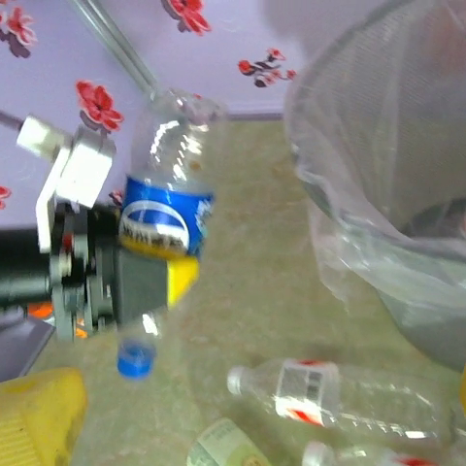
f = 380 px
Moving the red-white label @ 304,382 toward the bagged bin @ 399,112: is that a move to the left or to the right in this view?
right
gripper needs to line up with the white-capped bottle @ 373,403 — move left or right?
right
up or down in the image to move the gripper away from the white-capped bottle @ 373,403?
up
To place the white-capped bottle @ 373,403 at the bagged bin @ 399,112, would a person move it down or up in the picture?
up
